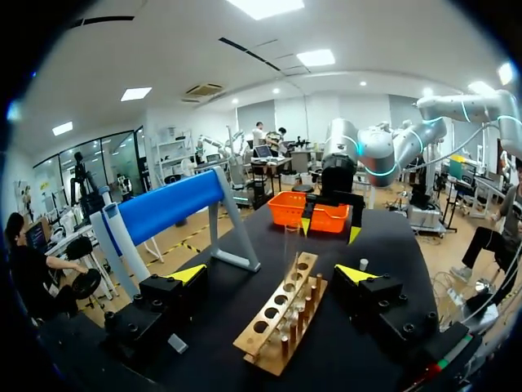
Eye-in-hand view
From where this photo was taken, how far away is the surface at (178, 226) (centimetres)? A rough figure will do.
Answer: 244
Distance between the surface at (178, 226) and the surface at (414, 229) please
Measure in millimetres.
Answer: 3316
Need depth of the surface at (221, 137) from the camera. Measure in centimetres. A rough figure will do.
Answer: 563
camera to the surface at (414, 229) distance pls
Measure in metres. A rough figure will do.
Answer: 1.55
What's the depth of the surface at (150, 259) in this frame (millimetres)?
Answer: 1640
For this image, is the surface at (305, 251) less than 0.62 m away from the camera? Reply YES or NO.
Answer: YES
